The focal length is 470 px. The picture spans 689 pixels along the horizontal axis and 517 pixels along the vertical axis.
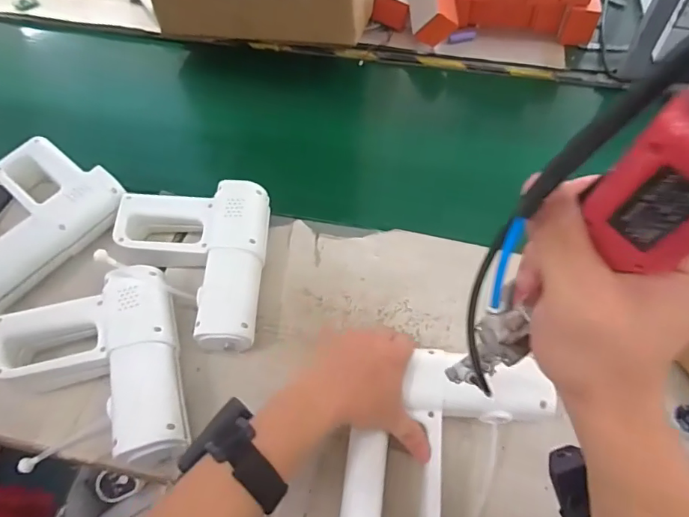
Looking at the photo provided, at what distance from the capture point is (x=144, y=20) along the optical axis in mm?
980

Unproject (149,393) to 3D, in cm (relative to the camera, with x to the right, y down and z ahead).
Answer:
(-19.3, 13.4, 47.0)

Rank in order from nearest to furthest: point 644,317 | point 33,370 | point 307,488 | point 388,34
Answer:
1. point 644,317
2. point 307,488
3. point 33,370
4. point 388,34

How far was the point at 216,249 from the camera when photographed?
1.843ft

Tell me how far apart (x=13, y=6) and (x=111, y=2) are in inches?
8.08

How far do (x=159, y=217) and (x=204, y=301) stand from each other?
0.156 m

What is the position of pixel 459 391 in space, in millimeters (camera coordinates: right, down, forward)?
(111, 129, 452)

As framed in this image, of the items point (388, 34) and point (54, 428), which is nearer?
point (54, 428)

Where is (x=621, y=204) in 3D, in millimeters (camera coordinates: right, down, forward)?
(97, -19, 162)

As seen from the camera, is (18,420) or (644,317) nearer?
(644,317)

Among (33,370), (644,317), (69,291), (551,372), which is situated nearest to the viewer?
(644,317)

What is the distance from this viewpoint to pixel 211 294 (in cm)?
53.5

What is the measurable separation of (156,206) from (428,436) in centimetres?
43.2

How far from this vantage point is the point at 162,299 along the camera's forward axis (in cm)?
53.1

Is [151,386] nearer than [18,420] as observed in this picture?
Yes

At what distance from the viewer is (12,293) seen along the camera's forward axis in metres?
0.570

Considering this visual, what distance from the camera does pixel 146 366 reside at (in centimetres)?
48.3

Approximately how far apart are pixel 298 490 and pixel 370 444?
0.288 feet

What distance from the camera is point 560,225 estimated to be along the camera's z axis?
0.599ft

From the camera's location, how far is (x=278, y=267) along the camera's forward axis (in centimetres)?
60.8

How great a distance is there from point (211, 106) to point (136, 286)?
0.845 metres

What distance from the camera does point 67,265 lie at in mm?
613

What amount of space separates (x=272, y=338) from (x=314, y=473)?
15.7 cm
